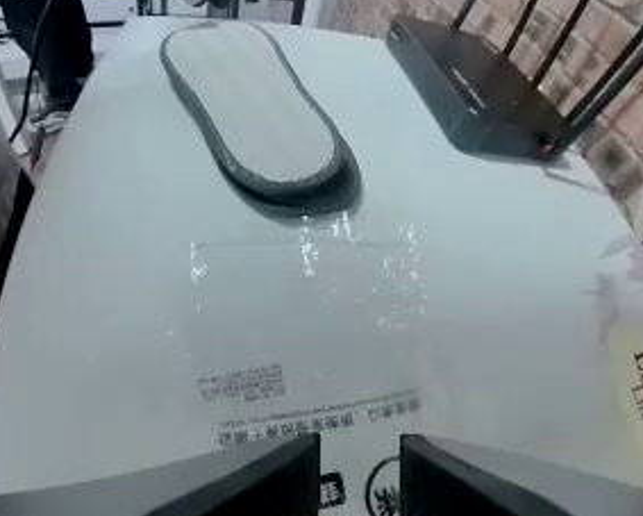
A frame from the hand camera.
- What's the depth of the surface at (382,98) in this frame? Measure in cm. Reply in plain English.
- The depth of the surface at (382,98) is 35.2 cm.
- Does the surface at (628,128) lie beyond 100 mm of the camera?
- Yep.
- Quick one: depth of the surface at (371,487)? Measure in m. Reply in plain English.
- The surface at (371,487) lies at roughly 0.152 m from the camera.
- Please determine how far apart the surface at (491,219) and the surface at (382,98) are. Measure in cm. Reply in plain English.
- In the real scene, the surface at (491,219) and the surface at (382,98) are separated by 18.0 cm, point to point.
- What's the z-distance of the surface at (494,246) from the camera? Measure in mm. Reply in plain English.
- The distance from the camera to the surface at (494,246) is 260 mm.
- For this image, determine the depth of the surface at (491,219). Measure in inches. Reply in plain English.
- The range from the camera to the surface at (491,219) is 11.0 in.
